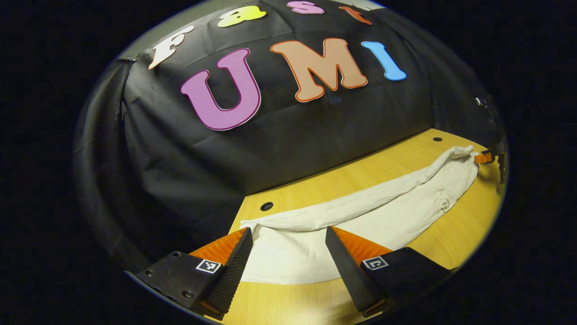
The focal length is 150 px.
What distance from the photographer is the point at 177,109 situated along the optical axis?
408 mm

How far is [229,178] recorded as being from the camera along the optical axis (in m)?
0.57

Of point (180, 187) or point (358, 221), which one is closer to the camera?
point (358, 221)

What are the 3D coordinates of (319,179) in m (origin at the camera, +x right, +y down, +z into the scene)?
(0.121, 0.073, 0.555)

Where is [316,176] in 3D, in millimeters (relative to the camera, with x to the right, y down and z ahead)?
(114, 65, 577)

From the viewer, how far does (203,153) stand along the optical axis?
50.2cm

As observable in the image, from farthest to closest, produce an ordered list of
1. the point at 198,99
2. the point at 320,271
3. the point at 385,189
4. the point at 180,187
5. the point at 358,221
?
the point at 180,187
the point at 198,99
the point at 385,189
the point at 358,221
the point at 320,271

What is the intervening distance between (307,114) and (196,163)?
0.48m

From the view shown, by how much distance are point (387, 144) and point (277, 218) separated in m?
0.60

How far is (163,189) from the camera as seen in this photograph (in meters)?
0.47

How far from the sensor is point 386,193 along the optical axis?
0.32 m

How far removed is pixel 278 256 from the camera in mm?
262

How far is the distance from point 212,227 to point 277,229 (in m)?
0.43

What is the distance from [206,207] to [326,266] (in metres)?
0.57

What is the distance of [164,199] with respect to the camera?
1.540 feet

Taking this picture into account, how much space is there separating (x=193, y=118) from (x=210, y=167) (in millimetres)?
233

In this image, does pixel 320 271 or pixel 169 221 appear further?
pixel 169 221

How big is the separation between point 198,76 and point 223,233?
2.594 feet

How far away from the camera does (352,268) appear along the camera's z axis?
6.3cm

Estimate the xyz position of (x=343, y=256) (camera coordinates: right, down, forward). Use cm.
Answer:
(4.2, 8.1, 8.5)

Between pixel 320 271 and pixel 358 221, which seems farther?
pixel 358 221

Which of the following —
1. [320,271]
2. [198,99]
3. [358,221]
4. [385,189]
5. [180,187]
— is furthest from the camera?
[180,187]

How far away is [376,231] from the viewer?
0.748ft
